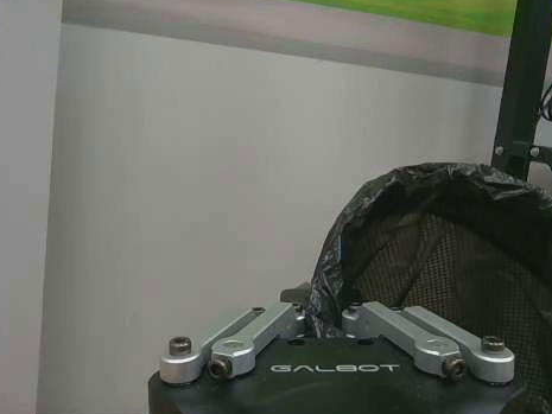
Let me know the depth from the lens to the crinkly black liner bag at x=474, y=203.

Roughly 27.0cm.

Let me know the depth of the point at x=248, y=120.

Roughly 75.0cm.

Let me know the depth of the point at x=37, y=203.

Roughly 47.2cm.

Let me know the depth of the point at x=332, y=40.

Roughly 74.7cm.

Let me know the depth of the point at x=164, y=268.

Roughly 77.1cm.

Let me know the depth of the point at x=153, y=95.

Roughly 72.4cm.

